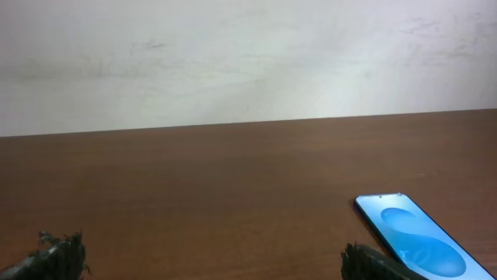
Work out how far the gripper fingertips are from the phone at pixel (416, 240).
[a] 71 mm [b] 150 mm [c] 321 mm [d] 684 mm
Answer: c
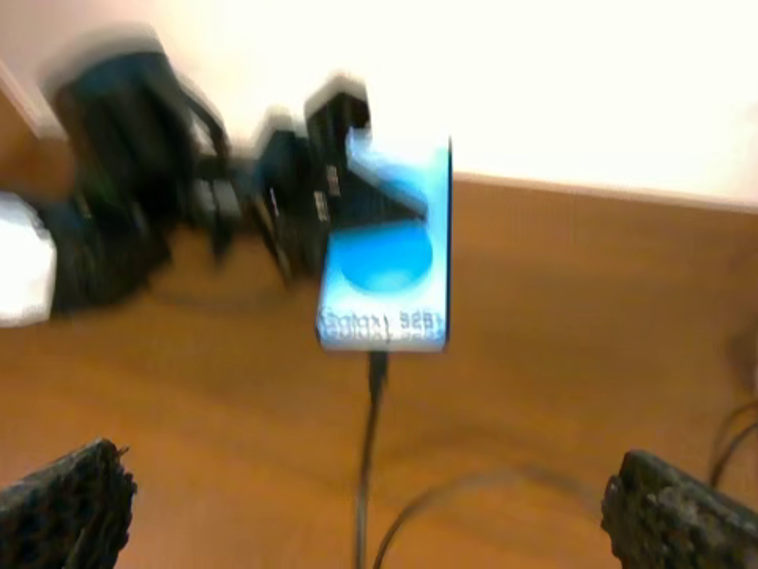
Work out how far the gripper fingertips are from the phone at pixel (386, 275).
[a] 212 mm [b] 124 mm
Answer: a
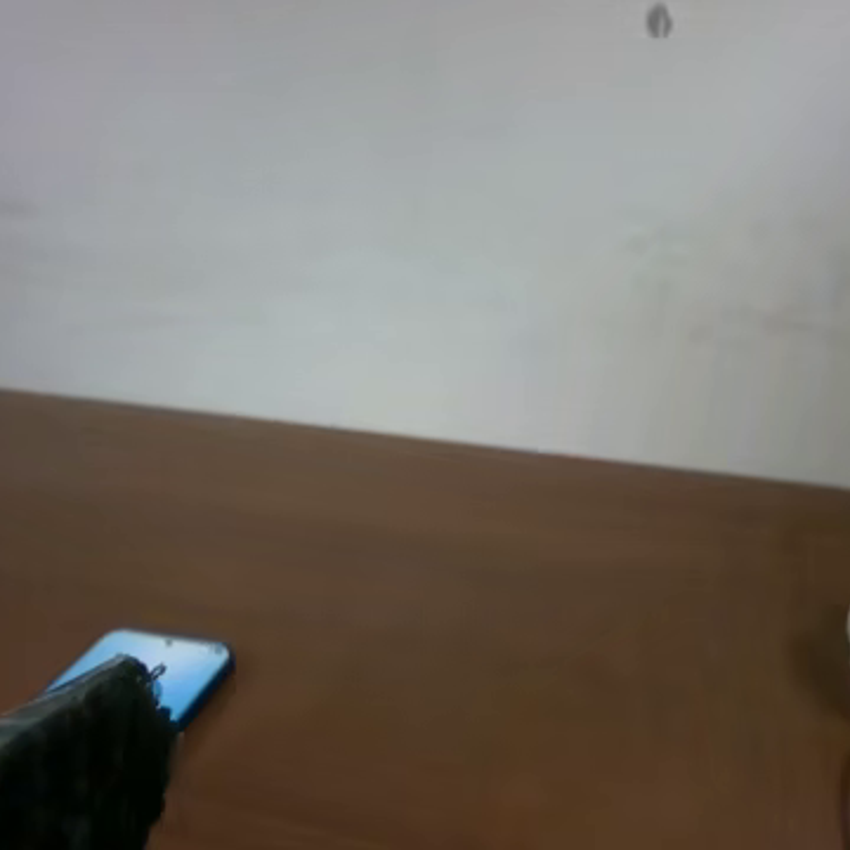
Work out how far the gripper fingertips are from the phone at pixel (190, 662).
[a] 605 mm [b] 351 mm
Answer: b
